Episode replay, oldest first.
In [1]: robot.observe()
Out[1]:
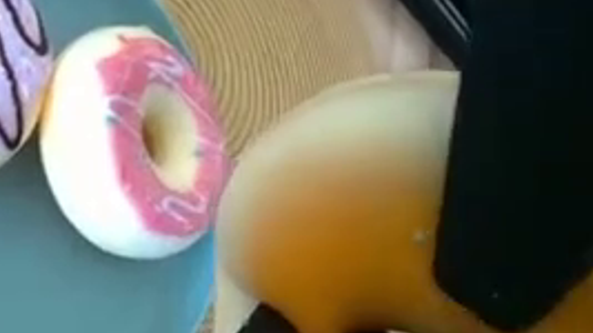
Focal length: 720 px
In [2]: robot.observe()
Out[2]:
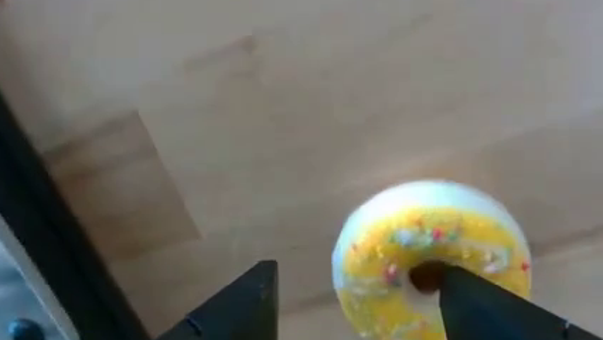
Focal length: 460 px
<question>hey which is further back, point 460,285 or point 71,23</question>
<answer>point 71,23</answer>
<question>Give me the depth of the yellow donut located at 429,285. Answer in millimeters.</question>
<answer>105 mm</answer>
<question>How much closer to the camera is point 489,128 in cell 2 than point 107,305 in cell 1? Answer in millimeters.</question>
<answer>138 mm</answer>
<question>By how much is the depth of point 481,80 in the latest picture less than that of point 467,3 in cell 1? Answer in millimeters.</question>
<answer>431 mm</answer>
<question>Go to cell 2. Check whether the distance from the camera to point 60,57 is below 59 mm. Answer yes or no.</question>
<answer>no</answer>
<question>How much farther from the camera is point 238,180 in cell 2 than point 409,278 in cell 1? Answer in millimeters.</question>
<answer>37 mm</answer>
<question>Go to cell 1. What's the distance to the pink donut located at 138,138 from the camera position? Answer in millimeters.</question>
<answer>229 mm</answer>
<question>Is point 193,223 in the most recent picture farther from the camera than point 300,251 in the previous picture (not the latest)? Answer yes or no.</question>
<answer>yes</answer>
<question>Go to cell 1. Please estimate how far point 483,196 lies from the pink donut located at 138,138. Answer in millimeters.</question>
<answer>169 mm</answer>
